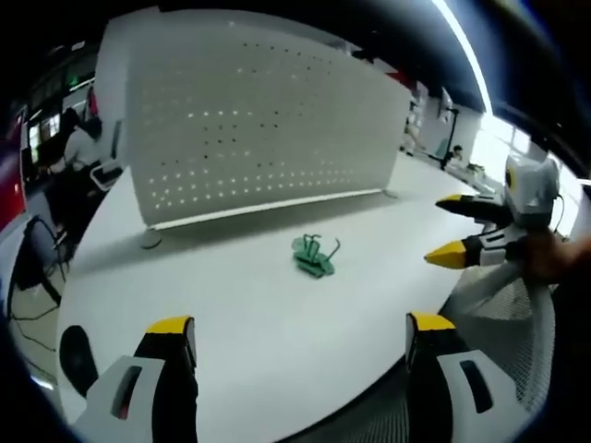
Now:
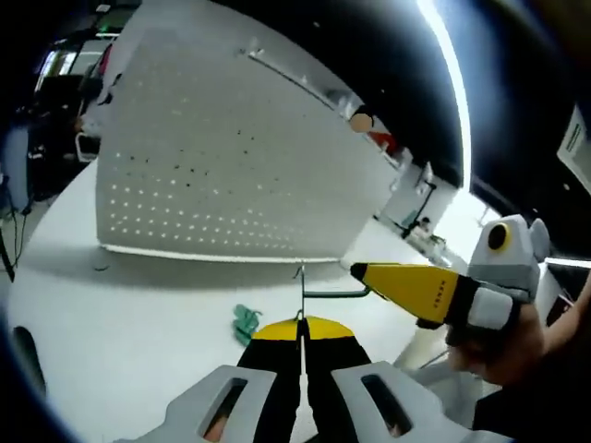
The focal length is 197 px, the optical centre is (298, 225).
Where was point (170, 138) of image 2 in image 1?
[190, 107]
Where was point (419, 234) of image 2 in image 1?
[456, 165]
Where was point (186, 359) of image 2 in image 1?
[251, 300]
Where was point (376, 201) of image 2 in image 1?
[401, 124]
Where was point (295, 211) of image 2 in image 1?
[327, 144]
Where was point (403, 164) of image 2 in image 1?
[421, 99]
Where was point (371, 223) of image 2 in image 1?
[407, 159]
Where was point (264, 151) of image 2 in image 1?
[280, 94]
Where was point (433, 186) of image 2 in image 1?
[456, 111]
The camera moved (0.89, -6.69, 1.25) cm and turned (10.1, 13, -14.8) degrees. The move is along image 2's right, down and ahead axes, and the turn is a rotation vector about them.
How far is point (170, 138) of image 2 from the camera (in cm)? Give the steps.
Match in image 1: (190, 107)
Lens distortion: too large to triangulate
Depth by eye ≈ 21.9 cm
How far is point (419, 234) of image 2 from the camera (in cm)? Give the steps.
Match in image 1: (456, 165)
Lens distortion: too large to triangulate
Depth by eye ≈ 318.3 cm
